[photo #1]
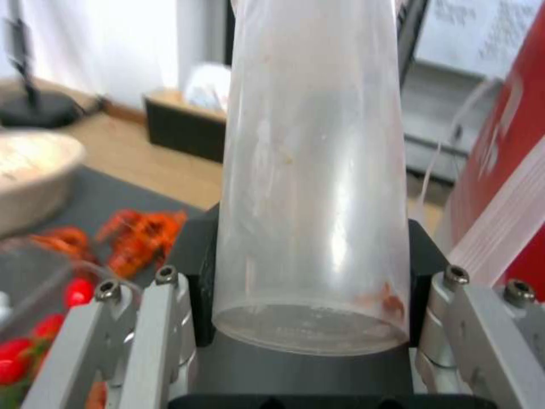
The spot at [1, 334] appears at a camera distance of 28.8 cm.
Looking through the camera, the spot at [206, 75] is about 72.1 cm away.
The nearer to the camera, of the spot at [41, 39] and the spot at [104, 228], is the spot at [104, 228].
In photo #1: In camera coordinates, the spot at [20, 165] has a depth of 43.1 cm.
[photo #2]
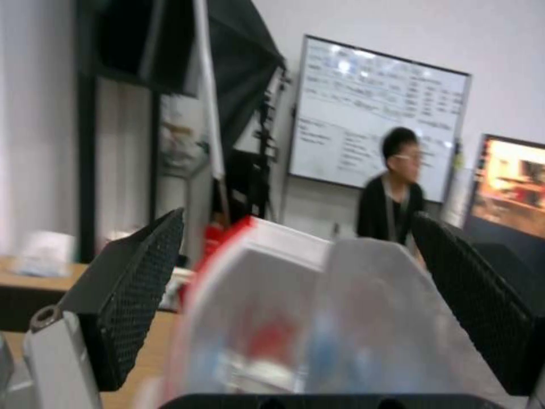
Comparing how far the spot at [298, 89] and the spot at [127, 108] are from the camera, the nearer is the spot at [127, 108].
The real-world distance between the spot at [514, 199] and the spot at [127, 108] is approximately 142.7 cm.
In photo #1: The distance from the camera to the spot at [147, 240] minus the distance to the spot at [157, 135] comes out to -23.4 cm.
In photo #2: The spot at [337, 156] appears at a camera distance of 243.1 cm.
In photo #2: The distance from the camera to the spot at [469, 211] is 106.5 cm.
